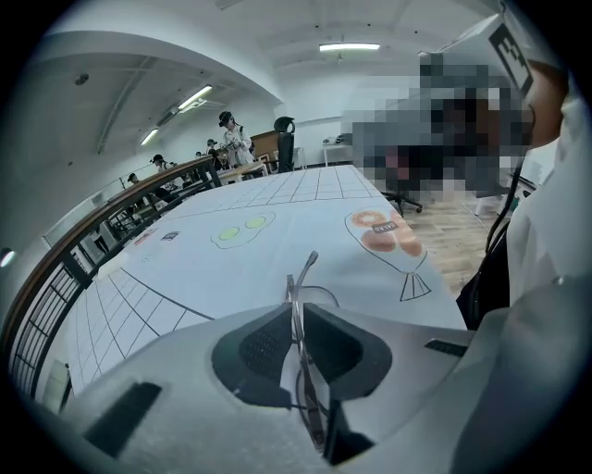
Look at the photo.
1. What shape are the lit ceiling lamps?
Long and narrow
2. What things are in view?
A pair of glasses, a white table with printed drawings and grids, a dark railing, ceiling lights, an office chair and some people in the background.
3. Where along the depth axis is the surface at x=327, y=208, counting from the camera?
0.29 m.
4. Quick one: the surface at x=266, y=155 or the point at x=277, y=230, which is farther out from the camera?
the surface at x=266, y=155
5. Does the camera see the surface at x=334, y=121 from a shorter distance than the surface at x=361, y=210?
no
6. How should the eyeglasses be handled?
Grip them gently by the frame so they don't bend and the lenses don't get scratched.
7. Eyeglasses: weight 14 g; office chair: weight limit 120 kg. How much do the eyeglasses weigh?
The eyeglasses weigh 14 g.
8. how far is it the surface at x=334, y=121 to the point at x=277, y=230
Estimated: 4.50 m.
